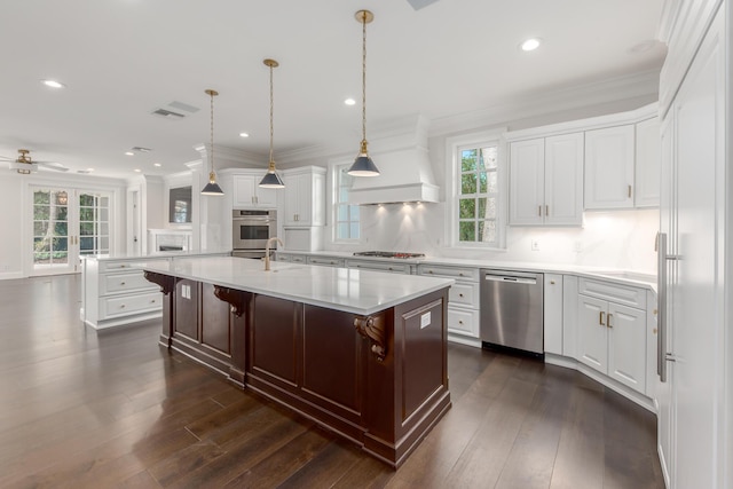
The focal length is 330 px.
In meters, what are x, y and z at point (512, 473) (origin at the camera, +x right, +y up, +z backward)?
(0.81, -1.28, -1.86)

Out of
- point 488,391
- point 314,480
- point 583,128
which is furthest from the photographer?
point 583,128

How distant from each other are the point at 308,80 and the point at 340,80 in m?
0.33

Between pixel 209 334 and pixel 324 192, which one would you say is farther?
pixel 324 192

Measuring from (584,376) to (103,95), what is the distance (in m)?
5.86

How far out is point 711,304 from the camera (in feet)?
3.34

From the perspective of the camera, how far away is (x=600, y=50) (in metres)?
2.85

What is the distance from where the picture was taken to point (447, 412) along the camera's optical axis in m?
2.46

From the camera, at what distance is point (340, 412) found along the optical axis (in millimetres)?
2201

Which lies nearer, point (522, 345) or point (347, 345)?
point (347, 345)

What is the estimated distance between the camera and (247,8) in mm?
2307

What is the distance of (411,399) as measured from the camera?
211 centimetres

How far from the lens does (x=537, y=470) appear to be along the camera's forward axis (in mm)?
1886

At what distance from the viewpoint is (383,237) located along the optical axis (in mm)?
5297

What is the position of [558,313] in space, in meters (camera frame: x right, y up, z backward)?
(1.90, -0.68, -3.29)

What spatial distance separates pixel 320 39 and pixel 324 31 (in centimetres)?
11

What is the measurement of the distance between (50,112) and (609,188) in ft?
21.8

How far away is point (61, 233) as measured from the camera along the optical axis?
356 inches

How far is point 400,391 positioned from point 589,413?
1556 millimetres

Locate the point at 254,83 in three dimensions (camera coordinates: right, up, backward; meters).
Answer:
(-1.17, 1.69, -3.48)

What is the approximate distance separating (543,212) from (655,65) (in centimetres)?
162

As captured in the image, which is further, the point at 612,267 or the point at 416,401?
the point at 612,267

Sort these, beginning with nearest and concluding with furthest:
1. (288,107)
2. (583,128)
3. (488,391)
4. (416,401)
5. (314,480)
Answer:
(314,480)
(416,401)
(488,391)
(583,128)
(288,107)
